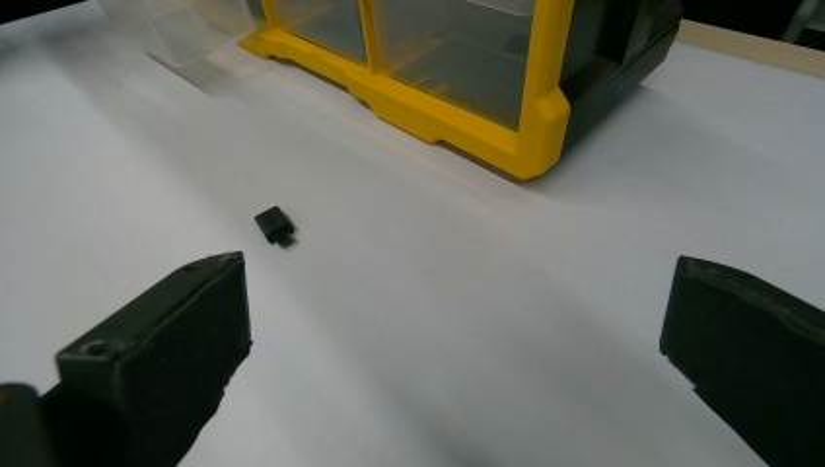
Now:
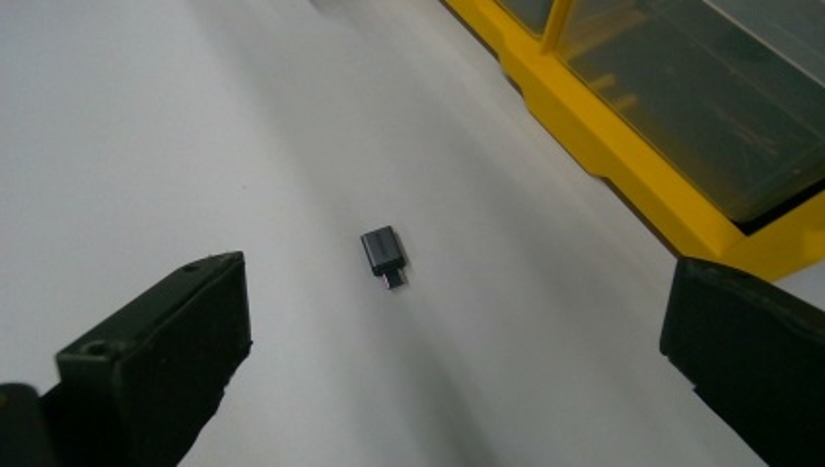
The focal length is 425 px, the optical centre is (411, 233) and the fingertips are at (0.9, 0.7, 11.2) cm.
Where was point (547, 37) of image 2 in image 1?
[372, 61]
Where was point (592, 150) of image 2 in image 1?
[425, 124]
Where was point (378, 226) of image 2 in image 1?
[267, 208]
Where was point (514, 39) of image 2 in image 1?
[351, 70]
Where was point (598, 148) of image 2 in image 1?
[428, 121]
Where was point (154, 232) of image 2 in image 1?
[83, 261]
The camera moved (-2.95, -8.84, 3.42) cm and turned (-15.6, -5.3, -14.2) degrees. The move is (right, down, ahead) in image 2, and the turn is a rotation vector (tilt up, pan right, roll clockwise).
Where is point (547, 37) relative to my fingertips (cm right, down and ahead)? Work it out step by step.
In image 1: (372, 61)
Lens distortion: small
Without the rotation = (372, 61) rotated by (15.6, 5.3, 14.2) degrees = (475, -94)
Shift in y = -94 - 37 = -131 px
Pixels from centre = -94 - 233 = -327 px
Depth = (focal length * move down - pixels from centre * move ahead) / shift = (425 * (-8.84) - (-327) * 3.42) / (-131) = (-3757 - (-1118.34)) / (-131) = -2638.66 / (-131) = 20.1 cm
Right of the camera = (x - centre x) * depth / focal length = (547 - 411) * 20.1 / 425 = 6.4 cm
Down from the camera = (y - centre y) * depth / focal length = (37 - 233) * 20.1 / 425 = -9.3 cm
From the fingertips = (right, down, depth) - fingertips = (6.4, -9.3, 20.1) - (0.9, 0.7, 11.2) = (5.5, -10.0, 8.9) cm
Between the fingers? no
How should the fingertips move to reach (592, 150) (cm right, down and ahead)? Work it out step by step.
In image 1: (425, 124)
Lens distortion: small
Without the rotation = (425, 124) rotated by (15.6, 5.3, 14.2) degrees = (514, 0)
Shift in y = 0 - 150 = -150 px
Pixels from centre = 0 - 233 = -233 px
Depth = (focal length * move down - pixels from centre * move ahead) / shift = (425 * (-8.84) - (-233) * 3.42) / (-150) = (-3757 - (-796.86)) / (-150) = -2960.14 / (-150) = 19.7 cm
Right of the camera = (x - centre x) * depth / focal length = (592 - 411) * 19.7 / 425 = 8.4 cm
Down from the camera = (y - centre y) * depth / focal length = (150 - 233) * 19.7 / 425 = -3.8 cm
From the fingertips = (right, down, depth) - fingertips = (8.4, -3.8, 19.7) - (0.9, 0.7, 11.2) = (7.5, -4.5, 8.5) cm
Between the fingers? no
